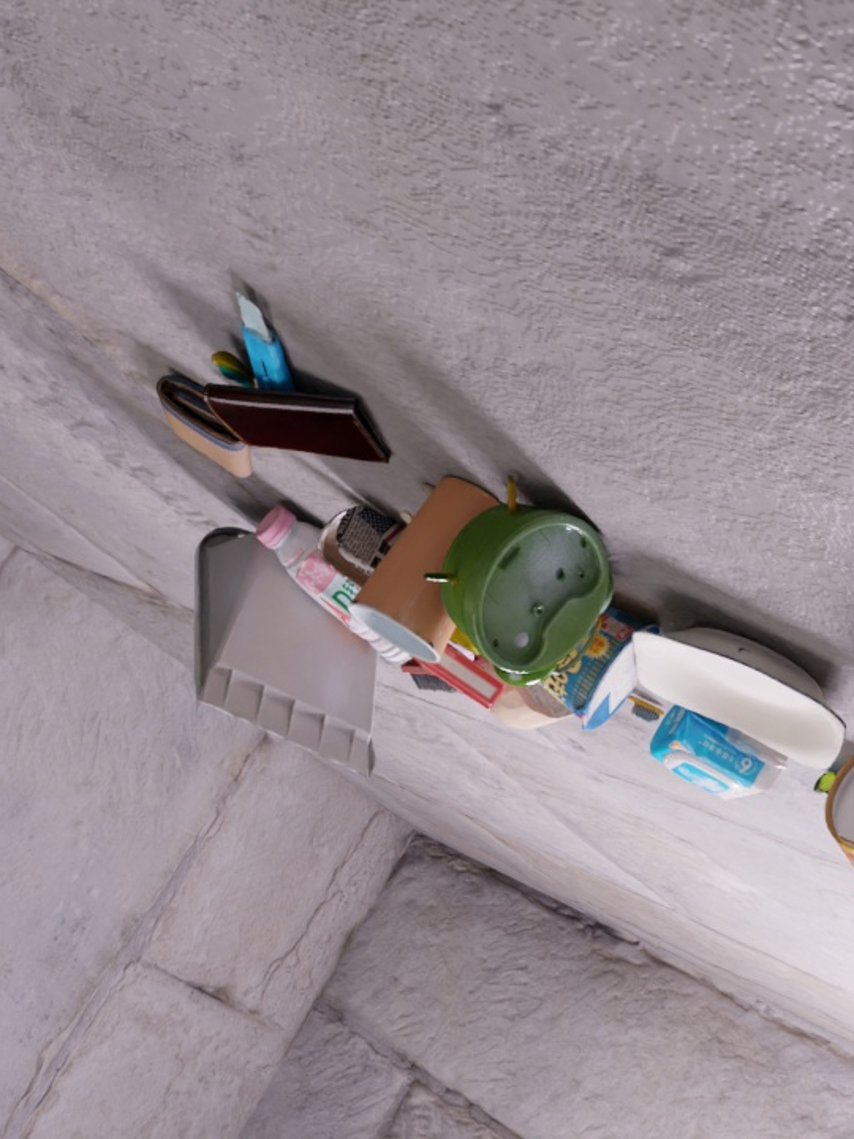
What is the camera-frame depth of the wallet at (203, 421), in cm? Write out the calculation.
Edges: (164, 376), (243, 478)
Actual size parallel to the image plane ≈ 11.3 cm
Size in the image = √((243 − 164)² + (478 − 376)²) = 129 px
Focal length ≈ 1450 px
Depth = focal length × actual size ÷ size in the image = 1450 × 11.3 ÷ 129 = 127.0 cm
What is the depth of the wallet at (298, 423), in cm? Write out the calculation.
Edges: (210, 407), (379, 431)
Actual size parallel to the image plane ≈ 12.8 cm
Size in the image = √((379 − 210)² + (431 − 407)²) = 171 px
Depth = focal length × actual size ÷ size in the image = 1450 × 12.8 ÷ 171 = 108.5 cm
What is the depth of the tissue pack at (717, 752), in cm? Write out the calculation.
Edges: (656, 726), (772, 784)
Actual size parallel to the image plane ≈ 10.9 cm
Size in the image = √((772 − 656)² + (784 − 726)²) = 130 px
Depth = focal length × actual size ÷ size in the image = 1450 × 10.9 ÷ 130 = 121.6 cm
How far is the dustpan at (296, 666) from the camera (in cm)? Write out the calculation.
Edges: (210, 532), (368, 774)
Actual size parallel to the image plane ≈ 30.1 cm
Size in the image = √((368 − 210)² + (774 − 532)²) = 289 px
Depth = focal length × actual size ÷ size in the image = 1450 × 30.1 ÷ 289 = 151.0 cm
